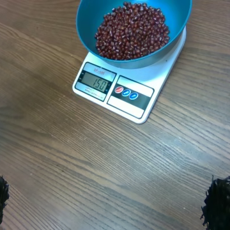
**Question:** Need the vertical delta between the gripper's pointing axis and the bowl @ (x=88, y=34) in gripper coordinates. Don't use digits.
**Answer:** five centimetres up

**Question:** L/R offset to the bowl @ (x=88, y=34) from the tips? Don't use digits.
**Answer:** four centimetres to the left

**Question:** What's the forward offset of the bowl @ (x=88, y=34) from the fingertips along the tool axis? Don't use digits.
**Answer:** twenty-nine centimetres

